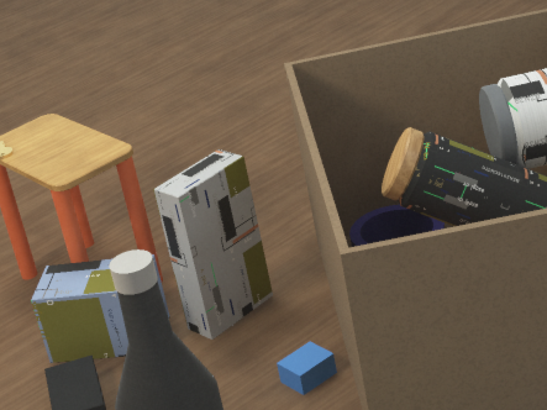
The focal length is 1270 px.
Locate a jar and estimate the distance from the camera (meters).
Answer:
[459, 180], 1.127 meters

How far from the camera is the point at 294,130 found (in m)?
1.70

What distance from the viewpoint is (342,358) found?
4.058 ft

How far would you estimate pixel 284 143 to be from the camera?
1.67 meters

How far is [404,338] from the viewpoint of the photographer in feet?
3.35

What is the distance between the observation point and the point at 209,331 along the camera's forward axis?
4.255 ft

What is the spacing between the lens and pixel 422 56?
52.58 inches

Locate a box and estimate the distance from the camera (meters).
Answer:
(214,242), 1.271 meters

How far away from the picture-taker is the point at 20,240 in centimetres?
144.9

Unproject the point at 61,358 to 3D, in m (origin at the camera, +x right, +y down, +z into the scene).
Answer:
(-0.220, 0.159, 1.310)

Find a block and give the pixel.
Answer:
(306,368)

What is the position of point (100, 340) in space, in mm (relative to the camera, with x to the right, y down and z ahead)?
(-176, 138, 1294)

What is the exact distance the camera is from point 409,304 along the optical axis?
39.65 inches
